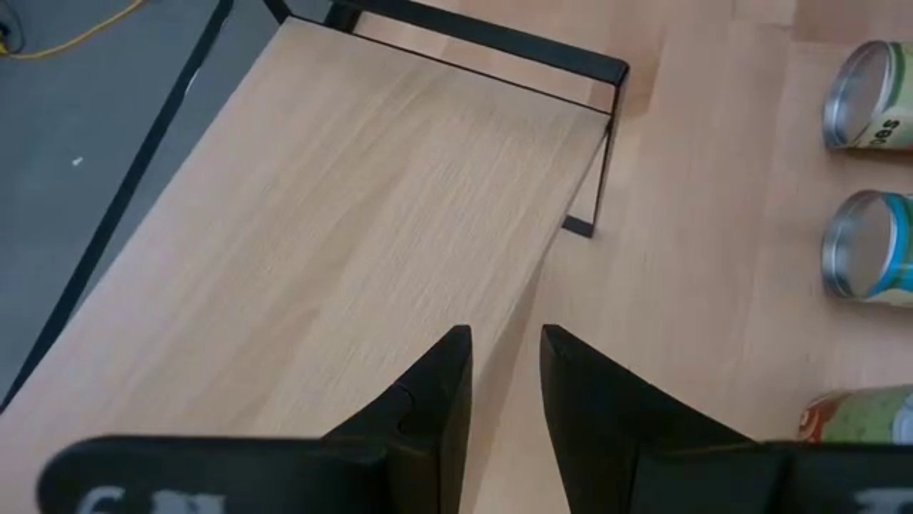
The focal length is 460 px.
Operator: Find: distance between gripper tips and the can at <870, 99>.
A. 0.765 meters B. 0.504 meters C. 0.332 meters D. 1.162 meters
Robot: C
